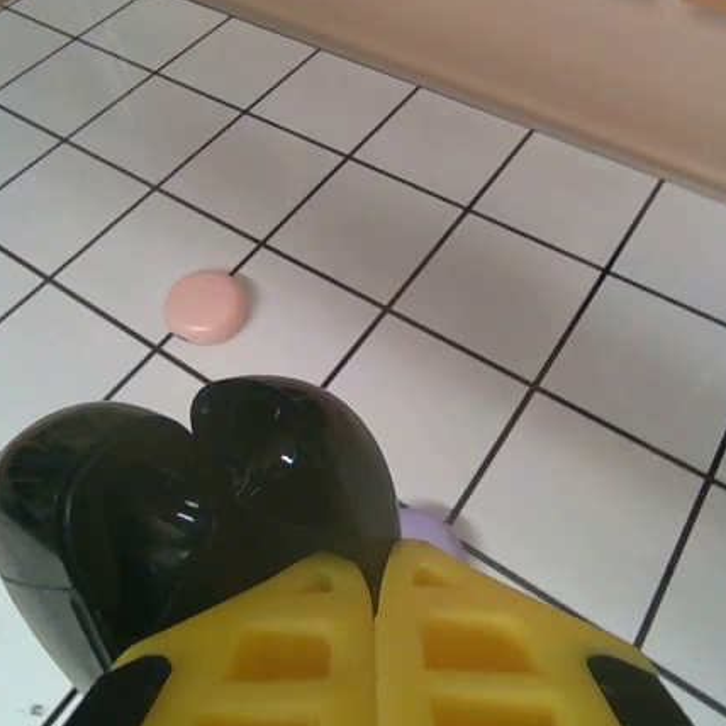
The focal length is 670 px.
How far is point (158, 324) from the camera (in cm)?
41.2
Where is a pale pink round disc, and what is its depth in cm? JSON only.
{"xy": [204, 302], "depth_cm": 40.0}
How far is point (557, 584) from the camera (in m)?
0.32
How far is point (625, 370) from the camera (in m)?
0.38
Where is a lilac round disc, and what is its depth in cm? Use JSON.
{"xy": [423, 523], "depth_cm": 31.7}
